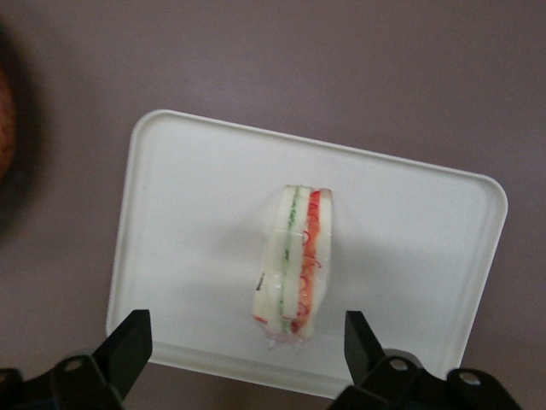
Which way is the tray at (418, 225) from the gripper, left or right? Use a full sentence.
The tray at (418, 225) is positioned to the gripper's right.
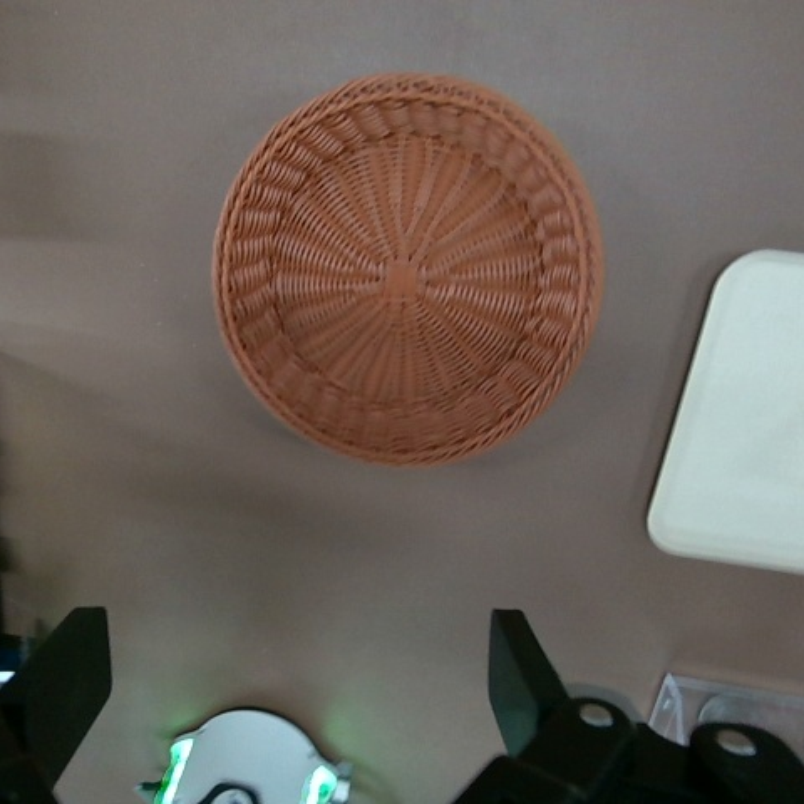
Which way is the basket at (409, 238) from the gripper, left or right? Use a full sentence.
The basket at (409, 238) is positioned to the gripper's right.
